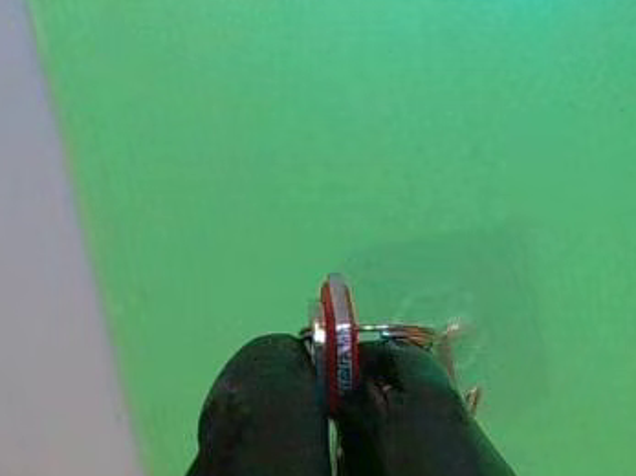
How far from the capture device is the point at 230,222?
21.4cm

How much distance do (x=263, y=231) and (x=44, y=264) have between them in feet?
0.22

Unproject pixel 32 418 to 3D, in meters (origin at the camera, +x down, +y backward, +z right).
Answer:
(0.057, -0.229, -0.091)

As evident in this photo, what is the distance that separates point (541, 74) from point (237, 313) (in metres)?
0.10

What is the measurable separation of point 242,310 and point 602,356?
10.2cm

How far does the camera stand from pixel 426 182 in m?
0.21

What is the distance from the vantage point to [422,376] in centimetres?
8.1

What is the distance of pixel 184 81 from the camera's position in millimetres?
211

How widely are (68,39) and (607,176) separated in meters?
0.15

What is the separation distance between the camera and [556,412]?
0.694 feet

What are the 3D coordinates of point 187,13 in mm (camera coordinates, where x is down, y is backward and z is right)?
(-61, -208, -36)

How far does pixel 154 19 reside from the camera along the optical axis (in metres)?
0.21

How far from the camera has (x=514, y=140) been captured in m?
0.20

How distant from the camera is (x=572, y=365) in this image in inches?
8.26
